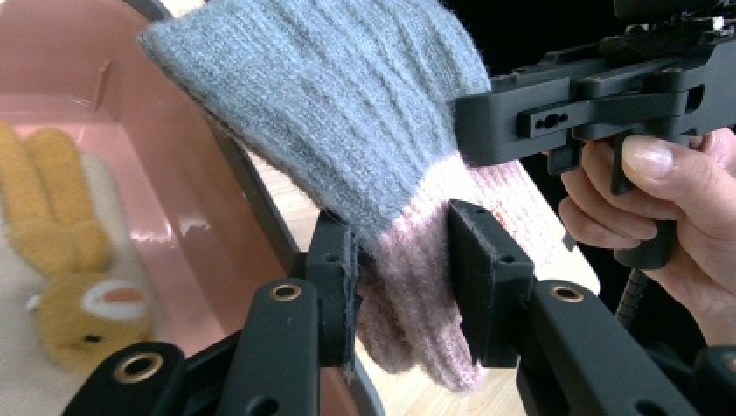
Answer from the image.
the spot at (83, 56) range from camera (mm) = 205
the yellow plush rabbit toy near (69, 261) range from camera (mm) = 160
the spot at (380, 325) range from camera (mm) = 93
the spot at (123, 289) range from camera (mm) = 157
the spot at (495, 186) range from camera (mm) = 136
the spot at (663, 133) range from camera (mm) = 135
